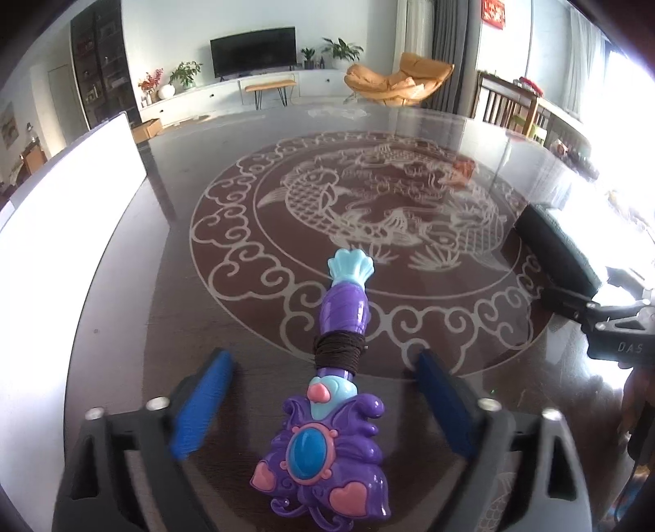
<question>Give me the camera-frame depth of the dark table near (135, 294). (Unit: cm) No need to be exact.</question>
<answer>15 centimeters.</answer>
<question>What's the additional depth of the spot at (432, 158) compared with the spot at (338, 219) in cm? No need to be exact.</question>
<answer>8 centimeters.</answer>
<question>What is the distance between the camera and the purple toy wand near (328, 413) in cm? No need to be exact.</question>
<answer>8 centimeters.</answer>
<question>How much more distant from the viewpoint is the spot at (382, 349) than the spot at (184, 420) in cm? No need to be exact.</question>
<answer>6 centimeters.</answer>
